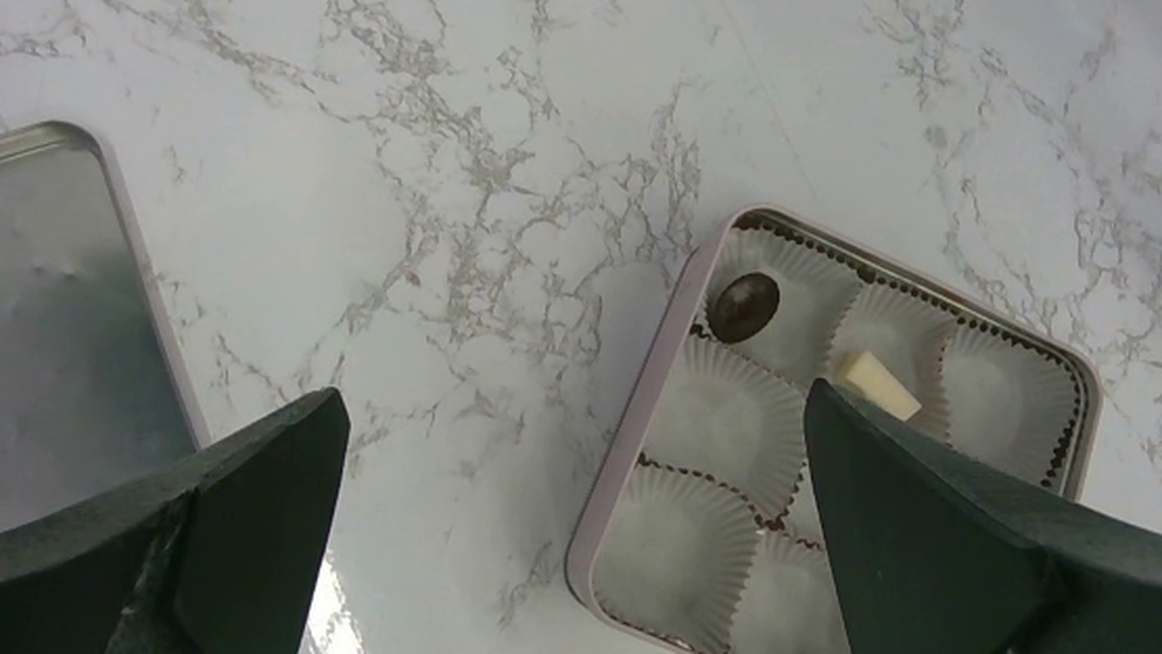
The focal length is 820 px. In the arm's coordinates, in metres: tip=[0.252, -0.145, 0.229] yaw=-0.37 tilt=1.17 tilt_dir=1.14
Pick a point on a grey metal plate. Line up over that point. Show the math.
Grey metal plate: at (40, 402)
Spot straight below the gripper: (509, 488)
Gap right in the picture ~ -0.195 m
Gap up in the picture ~ 0.033 m
Picture right, in the arm's axes = (cos(yaw), sin(yaw)) = (cos(-0.37), sin(-0.37)) = (0.932, -0.362)
Picture up, in the arm's axes = (-sin(yaw), cos(yaw)) = (0.362, 0.932)
Move = gap right * picture right + gap up * picture up = -0.195 * (0.932, -0.362) + 0.033 * (0.362, 0.932) = (-0.170, 0.101) m
Target = tip + move = (0.252, -0.145) + (-0.170, 0.101) = (0.082, -0.044) m
Length of the move = sqrt((-0.170)**2 + 0.101**2) = 0.198 m
Lined up already (within 0.02 m)? 0.198 >= 0.02, so no
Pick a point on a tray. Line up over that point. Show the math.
Tray: at (709, 544)
Spot straight below the gripper: (509, 488)
Gap right in the picture ~ 0.085 m
Gap up in the picture ~ -0.024 m
Picture right, in the arm's axes = (cos(yaw), sin(yaw)) = (cos(-0.37), sin(-0.37)) = (0.932, -0.362)
Picture up, in the arm's axes = (-sin(yaw), cos(yaw)) = (0.362, 0.932)
Move = gap right * picture right + gap up * picture up = 0.085 * (0.932, -0.362) + (-0.024) * (0.362, 0.932) = (0.071, -0.053) m
Target = tip + move = (0.252, -0.145) + (0.071, -0.053) = (0.323, -0.198) m
Length of the move = sqrt(0.071**2 + (-0.053)**2) = 0.089 m
Lined up already (within 0.02 m)? 0.089 >= 0.02, so no
